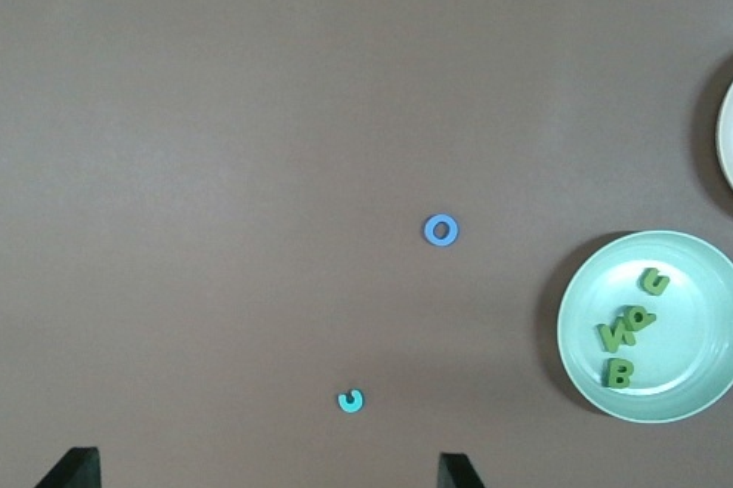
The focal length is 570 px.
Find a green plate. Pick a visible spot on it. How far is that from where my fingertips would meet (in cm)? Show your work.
Where the fingertips would meet: pixel (270, 480), depth ≈ 16.4 cm
Green plate: pixel (687, 357), depth ≈ 59.8 cm
Forward = object depth − fingertip depth = 59.8 − 16.4 = 43.4 cm
Right of the fingertips ≈ 41.2 cm
Down from the fingertips ≈ 3.6 cm
Total distance = √(forward² + right² + down²) = √(43.4² + 41.2² + 3.6²) = 59.9 cm
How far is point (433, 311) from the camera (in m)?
0.606
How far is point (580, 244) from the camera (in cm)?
59.8
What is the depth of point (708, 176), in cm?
59.1
